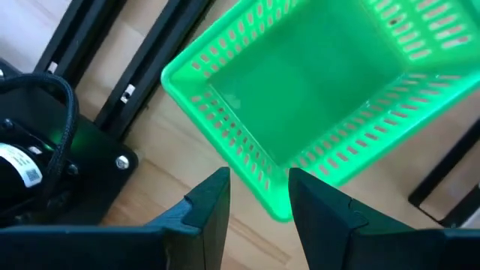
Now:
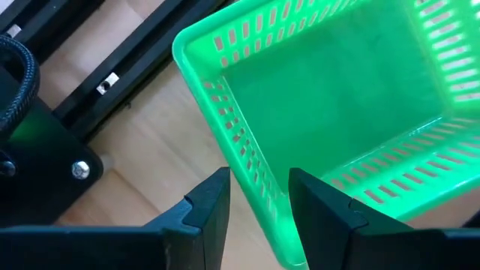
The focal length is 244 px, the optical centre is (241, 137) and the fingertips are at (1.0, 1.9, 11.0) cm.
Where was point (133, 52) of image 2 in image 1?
[141, 65]
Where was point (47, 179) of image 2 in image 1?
[100, 174]
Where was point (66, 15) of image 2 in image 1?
[86, 46]
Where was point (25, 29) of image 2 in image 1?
[60, 64]
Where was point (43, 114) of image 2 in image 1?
[87, 126]
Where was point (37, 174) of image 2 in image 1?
[93, 171]
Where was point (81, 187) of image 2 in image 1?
[125, 175]
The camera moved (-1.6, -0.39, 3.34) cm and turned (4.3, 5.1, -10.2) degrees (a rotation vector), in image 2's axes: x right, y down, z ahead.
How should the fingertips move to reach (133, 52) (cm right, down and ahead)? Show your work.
Same point in image 1: (141, 65)
Lens distortion: small
Corrected for the turn = (141, 65) rotated by (-4.3, -5.1, 10.2) degrees = (131, 63)
Disparity in y = 63 - 52 = 11 px
Pixels from centre = 63 - 137 = -74 px
Depth = (focal length * move down - pixels from centre * move ahead) / disparity = (244 * (-0.39) - (-74) * 3.34) / 11 = (-95.16 - (-247.16)) / 11 = 152 / 11 = 13.8 cm
Right of the camera = (x - centre x) * depth / focal length = (133 - 241) * 13.8 / 244 = -6.1 cm
Down from the camera = (y - centre y) * depth / focal length = (52 - 137) * 13.8 / 244 = -4.8 cm
From the fingertips = (right, down, depth) - fingertips = (-6.1, -4.8, 13.8) - (1.0, 1.9, 11.0) = (-7.1, -6.7, 2.8) cm
Between the fingers? no
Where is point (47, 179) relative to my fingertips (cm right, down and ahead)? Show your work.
Same point in image 1: (100, 174)
Lens distortion: small, but there's too little parallax to triangulate reliably
Estimated depth ~ 13.5 cm
Right of the camera ~ -10.9 cm
Down from the camera ~ 2.4 cm
From the fingertips = (right, down, depth) - fingertips = (-10.9, 2.4, 13.5) - (1.0, 1.9, 11.0) = (-11.9, 0.5, 2.5) cm
Between the fingers? no
